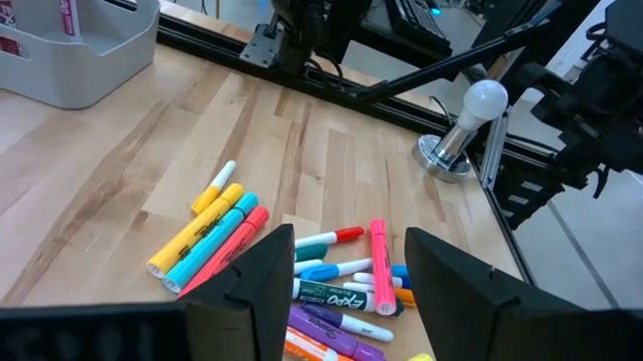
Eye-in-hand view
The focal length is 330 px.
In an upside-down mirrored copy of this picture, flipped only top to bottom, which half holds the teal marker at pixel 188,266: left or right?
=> left
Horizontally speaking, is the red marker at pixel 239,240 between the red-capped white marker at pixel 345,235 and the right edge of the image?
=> no
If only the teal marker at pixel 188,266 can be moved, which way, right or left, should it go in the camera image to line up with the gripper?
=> right
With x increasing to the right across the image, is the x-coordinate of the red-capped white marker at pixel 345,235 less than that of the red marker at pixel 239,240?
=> no
